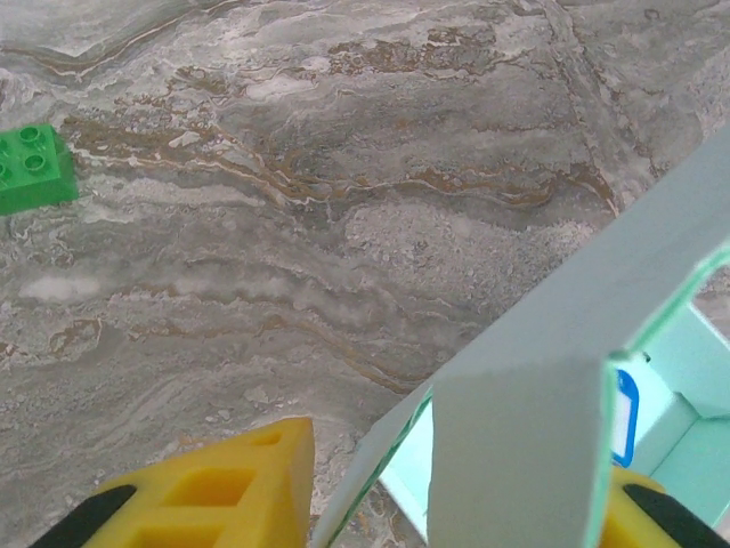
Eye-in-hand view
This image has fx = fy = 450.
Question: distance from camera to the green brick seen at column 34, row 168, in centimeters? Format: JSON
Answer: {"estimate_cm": 20.0}

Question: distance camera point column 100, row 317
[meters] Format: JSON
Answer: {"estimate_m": 0.203}

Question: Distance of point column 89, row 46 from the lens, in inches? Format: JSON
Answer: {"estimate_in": 10.1}

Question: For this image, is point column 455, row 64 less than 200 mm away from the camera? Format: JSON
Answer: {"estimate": false}

